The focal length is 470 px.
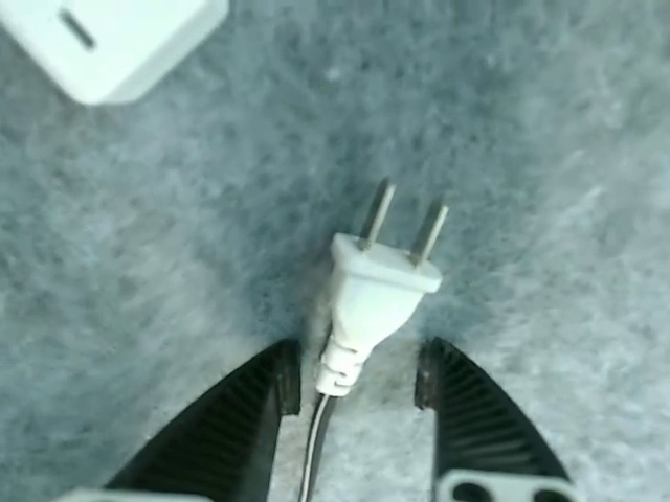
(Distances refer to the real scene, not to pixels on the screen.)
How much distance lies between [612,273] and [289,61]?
3.39 inches

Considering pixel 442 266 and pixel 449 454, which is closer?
pixel 449 454

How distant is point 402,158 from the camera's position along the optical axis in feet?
0.32

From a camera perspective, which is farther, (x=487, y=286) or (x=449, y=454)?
(x=487, y=286)

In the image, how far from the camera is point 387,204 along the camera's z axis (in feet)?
0.34

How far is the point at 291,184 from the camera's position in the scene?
0.10m

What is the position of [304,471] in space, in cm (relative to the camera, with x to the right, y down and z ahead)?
(-1.2, 6.1, 13.1)

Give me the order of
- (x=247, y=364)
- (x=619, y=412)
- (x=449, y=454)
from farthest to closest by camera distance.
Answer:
(x=619, y=412) > (x=247, y=364) > (x=449, y=454)

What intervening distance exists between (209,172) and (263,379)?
0.04 metres

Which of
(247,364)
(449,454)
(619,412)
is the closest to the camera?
(449,454)

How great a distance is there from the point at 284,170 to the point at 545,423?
9.6 cm

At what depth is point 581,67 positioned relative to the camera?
93 mm

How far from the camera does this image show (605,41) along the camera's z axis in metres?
0.09

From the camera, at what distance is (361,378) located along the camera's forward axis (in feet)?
0.39

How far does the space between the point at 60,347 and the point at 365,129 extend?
8.8 centimetres

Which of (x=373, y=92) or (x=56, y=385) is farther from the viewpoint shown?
(x=56, y=385)

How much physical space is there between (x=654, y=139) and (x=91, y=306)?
128 mm

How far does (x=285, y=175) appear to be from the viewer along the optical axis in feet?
0.32

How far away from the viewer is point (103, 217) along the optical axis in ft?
0.33

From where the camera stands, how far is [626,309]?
11.4 centimetres

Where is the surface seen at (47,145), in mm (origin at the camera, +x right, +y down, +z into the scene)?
(-60, -21, 95)

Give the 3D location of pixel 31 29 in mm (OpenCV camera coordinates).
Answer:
(-46, -33, 69)

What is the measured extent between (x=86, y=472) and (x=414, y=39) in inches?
5.37
